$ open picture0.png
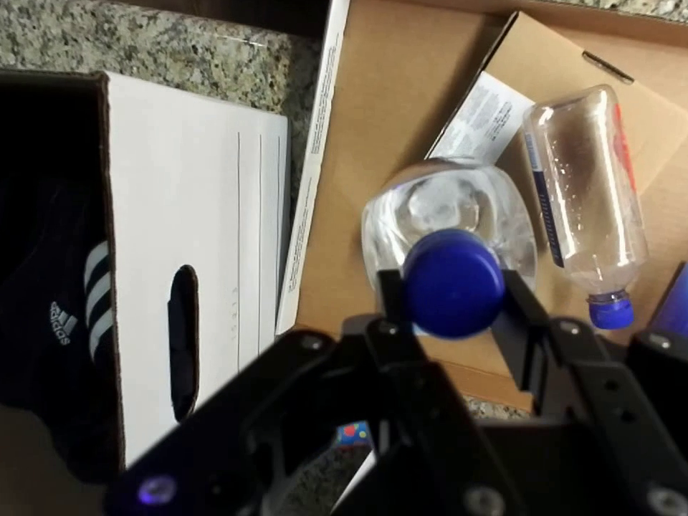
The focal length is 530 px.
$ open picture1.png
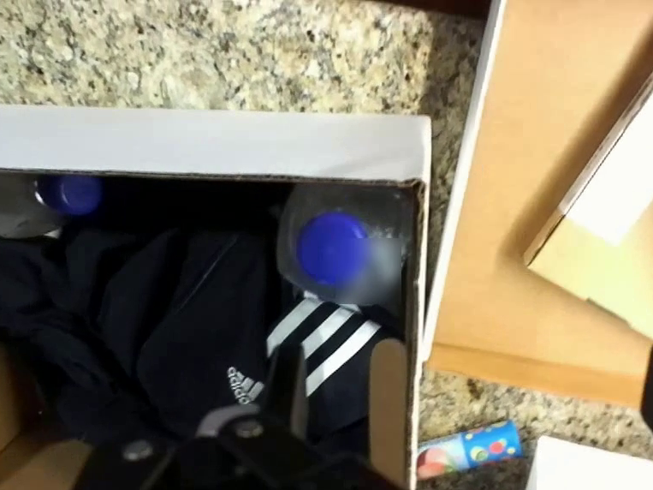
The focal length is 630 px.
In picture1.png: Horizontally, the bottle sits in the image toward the left.
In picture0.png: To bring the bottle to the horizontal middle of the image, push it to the left.
